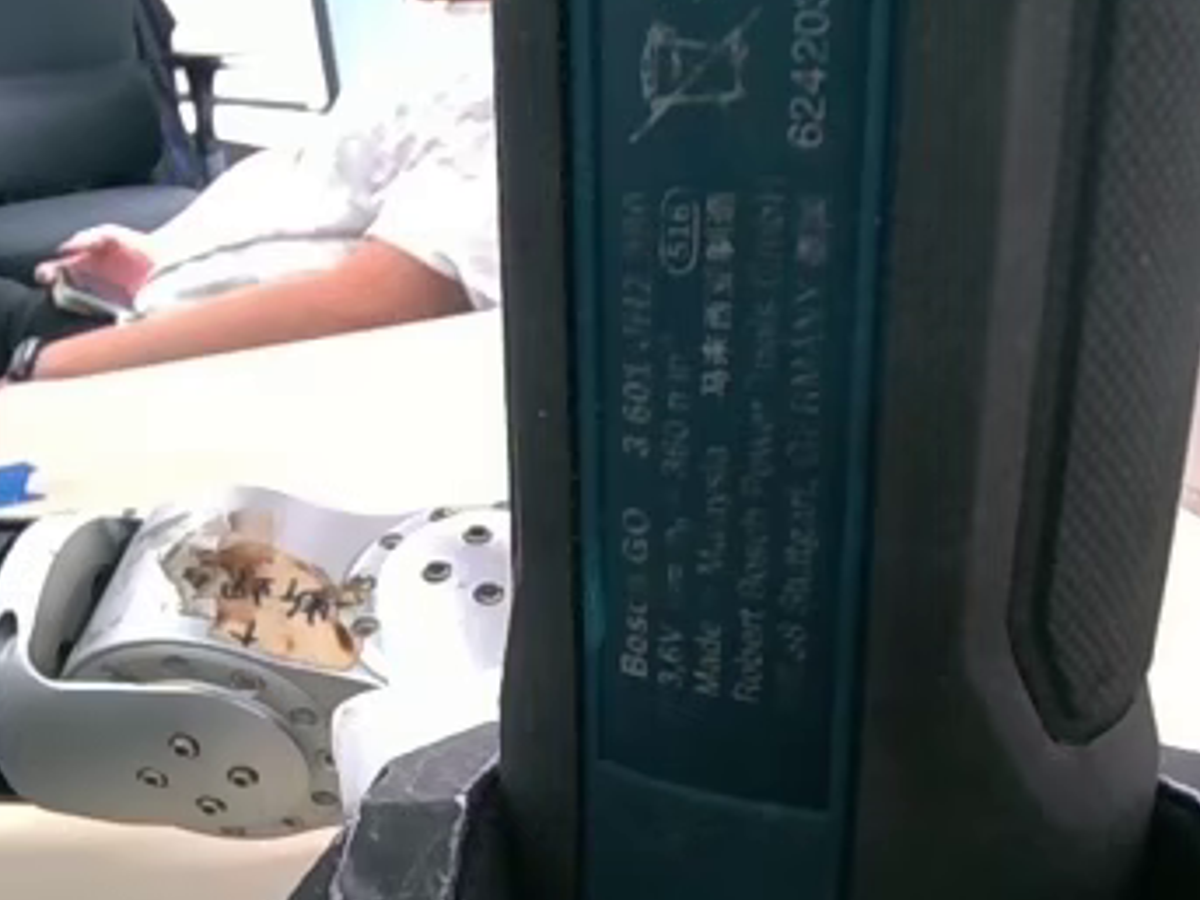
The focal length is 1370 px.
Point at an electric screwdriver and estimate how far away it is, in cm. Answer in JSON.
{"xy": [872, 57], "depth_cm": 5.6}
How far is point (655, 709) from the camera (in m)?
0.07
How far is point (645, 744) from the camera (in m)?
0.07
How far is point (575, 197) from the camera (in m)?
0.06
